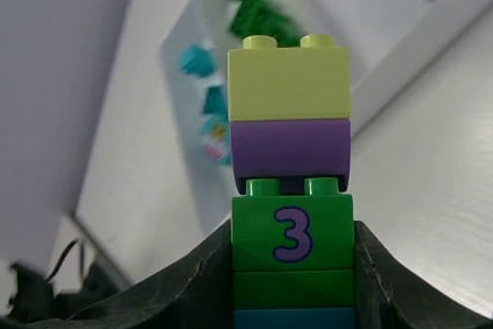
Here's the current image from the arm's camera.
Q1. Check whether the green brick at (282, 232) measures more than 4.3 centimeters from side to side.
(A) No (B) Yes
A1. A

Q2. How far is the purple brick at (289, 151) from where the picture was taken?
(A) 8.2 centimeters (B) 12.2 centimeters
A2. B

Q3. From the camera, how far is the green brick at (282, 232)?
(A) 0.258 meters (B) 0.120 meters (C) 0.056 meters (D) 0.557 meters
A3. B

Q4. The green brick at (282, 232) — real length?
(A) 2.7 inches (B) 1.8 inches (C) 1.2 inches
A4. C

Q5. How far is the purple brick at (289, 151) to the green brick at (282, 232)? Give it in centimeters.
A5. 2.1 centimeters

